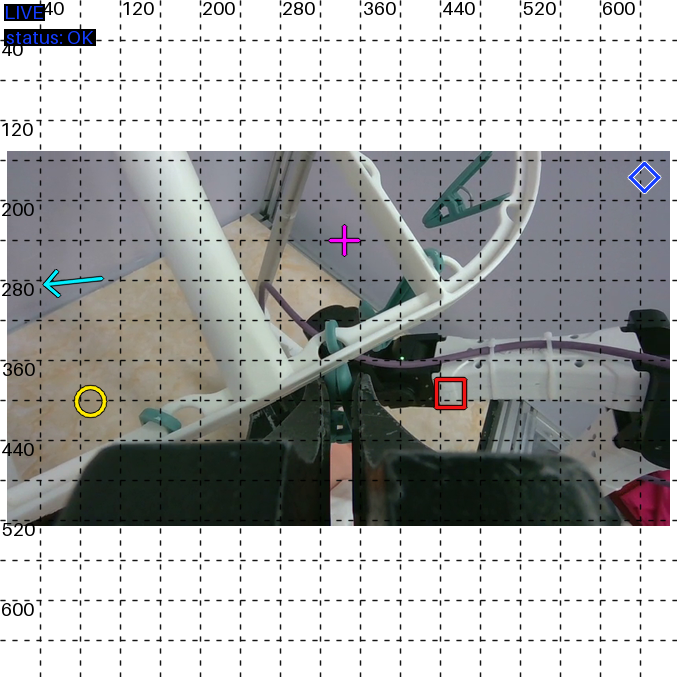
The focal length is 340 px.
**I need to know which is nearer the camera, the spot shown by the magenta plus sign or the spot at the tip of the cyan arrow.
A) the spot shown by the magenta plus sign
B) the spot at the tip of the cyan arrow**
B) the spot at the tip of the cyan arrow

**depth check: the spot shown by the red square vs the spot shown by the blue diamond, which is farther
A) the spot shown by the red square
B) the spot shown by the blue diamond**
B) the spot shown by the blue diamond

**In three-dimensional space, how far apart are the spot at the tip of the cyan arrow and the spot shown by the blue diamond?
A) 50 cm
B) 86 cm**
B) 86 cm

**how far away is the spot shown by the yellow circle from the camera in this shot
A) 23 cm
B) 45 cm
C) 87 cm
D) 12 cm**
B) 45 cm

